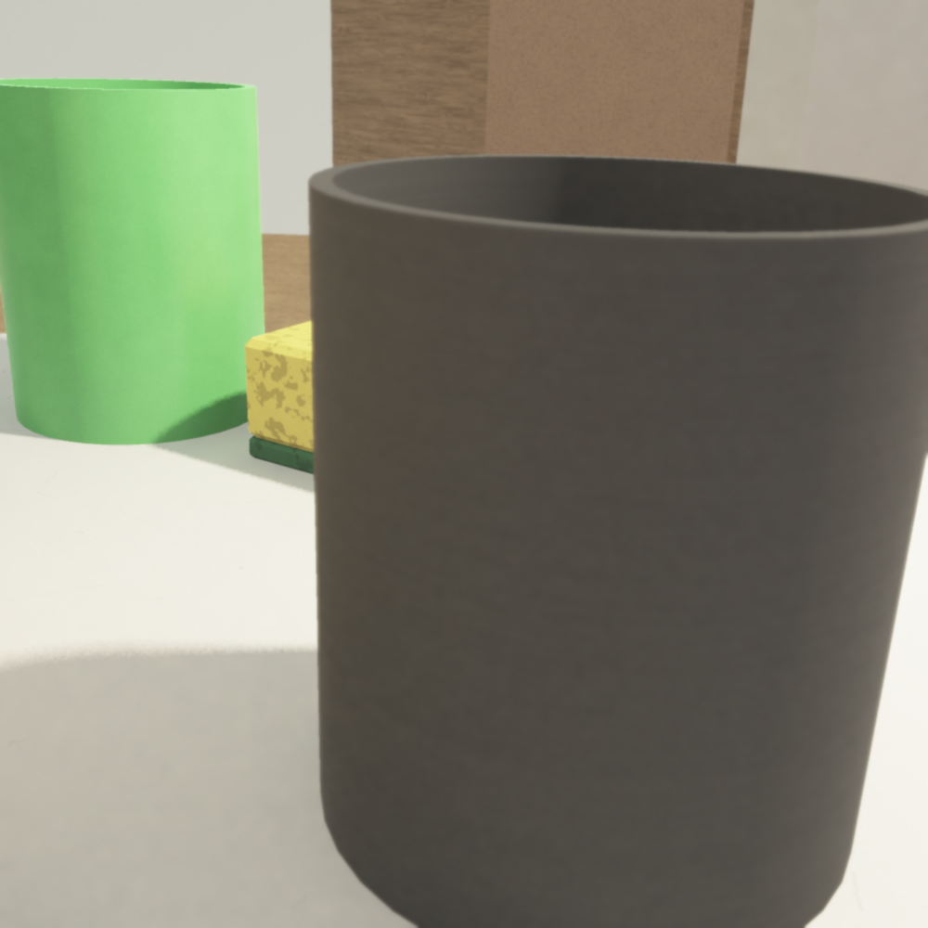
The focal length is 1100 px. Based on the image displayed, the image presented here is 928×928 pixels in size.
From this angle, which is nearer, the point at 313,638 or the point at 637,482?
the point at 637,482

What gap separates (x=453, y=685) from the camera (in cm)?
13.3

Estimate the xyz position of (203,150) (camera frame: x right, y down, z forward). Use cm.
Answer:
(-7.2, -8.6, 30.4)

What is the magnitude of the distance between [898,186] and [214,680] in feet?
0.468

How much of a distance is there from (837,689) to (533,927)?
0.159ft

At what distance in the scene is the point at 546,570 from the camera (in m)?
0.123

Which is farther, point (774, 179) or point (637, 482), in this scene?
point (774, 179)

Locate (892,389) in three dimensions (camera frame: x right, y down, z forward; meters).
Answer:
(0.048, -0.008, 0.123)

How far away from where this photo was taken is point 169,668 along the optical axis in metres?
0.209

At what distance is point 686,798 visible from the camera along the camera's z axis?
132mm

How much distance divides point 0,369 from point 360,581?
11.62 inches

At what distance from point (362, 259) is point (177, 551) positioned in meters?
0.149

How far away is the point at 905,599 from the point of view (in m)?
0.244

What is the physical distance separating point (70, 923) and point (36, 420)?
8.15 inches

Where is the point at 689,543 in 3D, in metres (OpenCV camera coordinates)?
(0.024, 0.009, 0.120)

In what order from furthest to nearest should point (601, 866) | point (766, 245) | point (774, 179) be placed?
point (774, 179) → point (601, 866) → point (766, 245)

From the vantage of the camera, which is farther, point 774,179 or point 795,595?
point 774,179

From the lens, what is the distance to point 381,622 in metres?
0.138

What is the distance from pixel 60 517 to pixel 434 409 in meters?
0.179

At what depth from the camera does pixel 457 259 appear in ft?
0.378

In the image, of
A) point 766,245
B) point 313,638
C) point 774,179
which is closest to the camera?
point 766,245

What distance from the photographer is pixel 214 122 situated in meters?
0.305

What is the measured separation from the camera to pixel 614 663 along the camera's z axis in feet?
0.410
